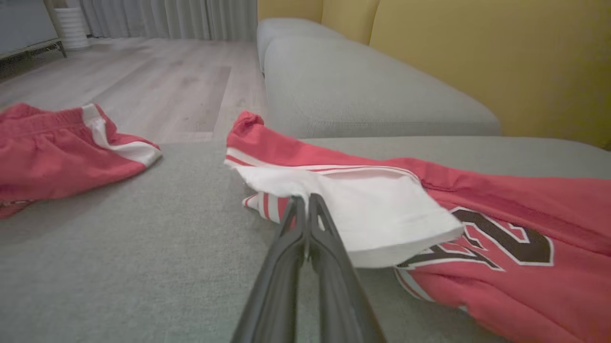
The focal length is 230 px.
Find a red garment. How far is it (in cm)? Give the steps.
Position in the image: (57, 147)
Endpoints: (57, 111), (83, 191)
Span in the image = √((83 − 57)² + (191 − 111)²) = 84 px
Physical span ≈ 7.2 cm
Distance from the camera = focal length × physical span ÷ span in the image = 230 × 7.2 ÷ 84 = 19.7 cm
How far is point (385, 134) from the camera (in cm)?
50.4
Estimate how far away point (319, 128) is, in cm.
48.3
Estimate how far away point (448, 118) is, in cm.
53.3
